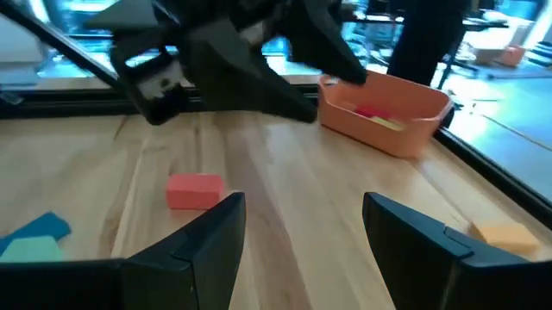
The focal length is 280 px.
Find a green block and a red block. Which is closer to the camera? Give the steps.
Green block: at (37, 249), depth ~ 23.2 cm
Red block: at (194, 190), depth ~ 30.9 cm
Comparison: 23.2 < 30.9
Closer: green block
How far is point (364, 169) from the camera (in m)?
0.413
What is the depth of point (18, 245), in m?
0.233
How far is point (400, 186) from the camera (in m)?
0.387
